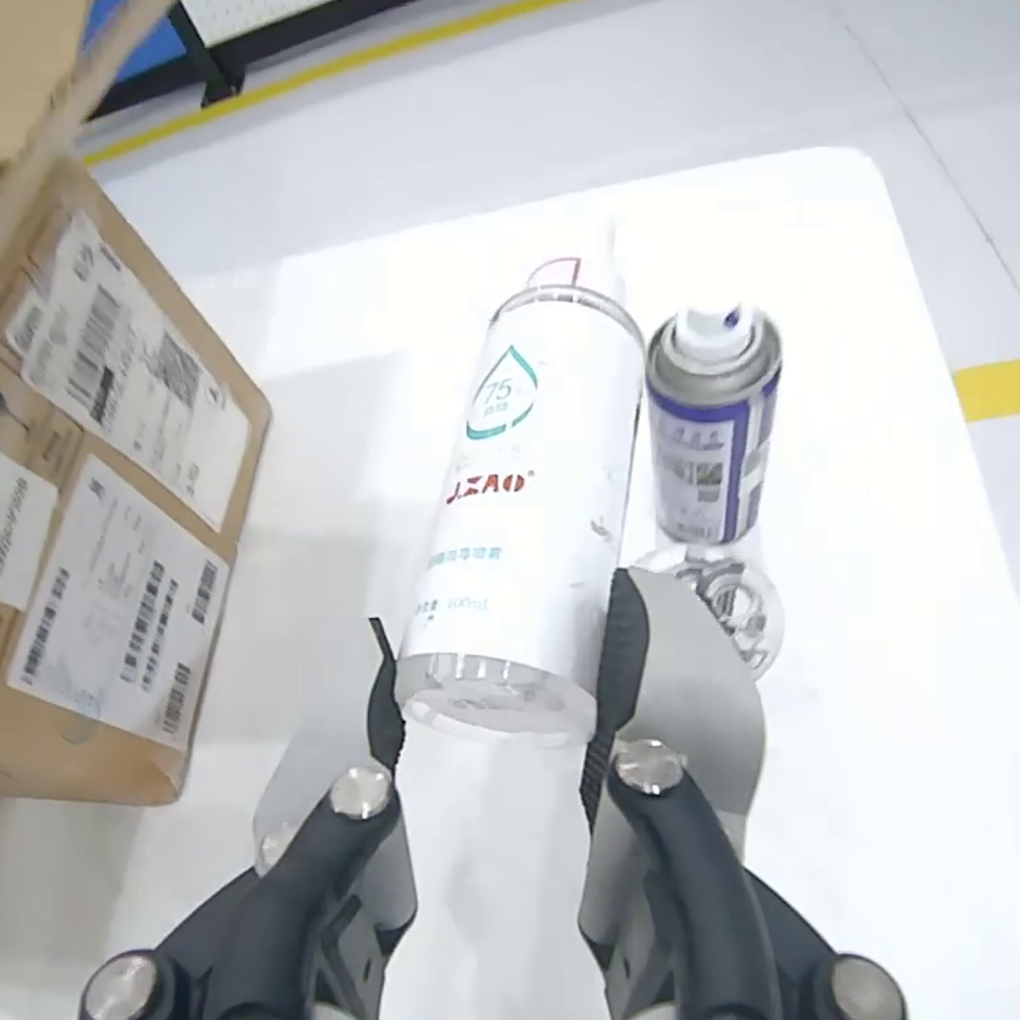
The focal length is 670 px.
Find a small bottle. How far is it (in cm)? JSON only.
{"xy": [503, 637], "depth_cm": 10.8}
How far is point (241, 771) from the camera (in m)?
0.30
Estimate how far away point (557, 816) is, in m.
0.26
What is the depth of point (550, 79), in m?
1.58
